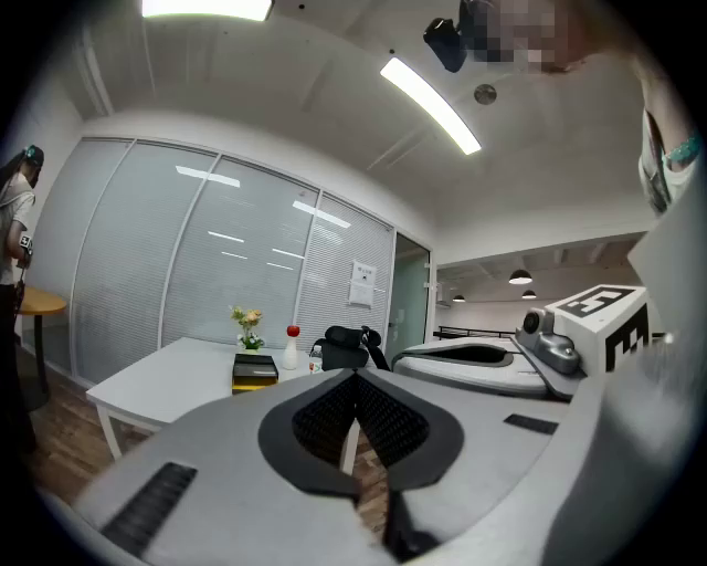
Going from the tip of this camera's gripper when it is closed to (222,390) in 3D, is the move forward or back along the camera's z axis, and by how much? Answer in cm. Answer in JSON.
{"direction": "forward", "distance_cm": 38.4}

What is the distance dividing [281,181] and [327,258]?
0.934m

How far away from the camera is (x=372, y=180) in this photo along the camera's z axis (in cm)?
211.5

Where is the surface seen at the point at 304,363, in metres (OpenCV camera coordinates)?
(-0.359, 0.553, 1.073)

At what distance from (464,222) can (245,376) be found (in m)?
3.268

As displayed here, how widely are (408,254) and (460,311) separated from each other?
3343 millimetres

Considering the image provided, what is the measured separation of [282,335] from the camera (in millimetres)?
1367

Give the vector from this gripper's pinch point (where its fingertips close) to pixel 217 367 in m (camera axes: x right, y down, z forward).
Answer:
(-0.736, 0.386, 0.562)

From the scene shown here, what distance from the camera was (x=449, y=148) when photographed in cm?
184.2

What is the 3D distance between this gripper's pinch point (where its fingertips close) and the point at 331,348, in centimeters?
127.2

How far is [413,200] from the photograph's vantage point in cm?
255.5

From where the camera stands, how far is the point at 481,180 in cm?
219.1

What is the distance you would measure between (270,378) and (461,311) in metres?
5.557

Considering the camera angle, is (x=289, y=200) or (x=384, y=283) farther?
(x=384, y=283)

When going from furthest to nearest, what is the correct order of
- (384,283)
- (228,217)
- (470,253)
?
(470,253) > (384,283) > (228,217)

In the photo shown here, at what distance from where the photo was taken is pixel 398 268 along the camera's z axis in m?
3.110

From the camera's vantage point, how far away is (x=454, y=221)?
2565 mm

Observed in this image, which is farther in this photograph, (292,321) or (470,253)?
(470,253)

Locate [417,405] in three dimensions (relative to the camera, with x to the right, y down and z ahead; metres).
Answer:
(0.027, 0.053, 0.061)

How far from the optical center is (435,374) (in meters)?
0.097

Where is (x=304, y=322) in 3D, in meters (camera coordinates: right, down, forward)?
(-0.477, 0.355, 1.487)

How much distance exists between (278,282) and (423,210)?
2.603 meters

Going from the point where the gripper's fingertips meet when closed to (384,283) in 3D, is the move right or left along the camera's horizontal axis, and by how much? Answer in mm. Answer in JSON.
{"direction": "right", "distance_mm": 355}

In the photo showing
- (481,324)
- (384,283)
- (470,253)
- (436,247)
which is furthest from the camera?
(481,324)

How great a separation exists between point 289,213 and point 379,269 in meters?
1.188

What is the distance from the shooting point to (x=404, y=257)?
3012mm

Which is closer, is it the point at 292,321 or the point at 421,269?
the point at 292,321
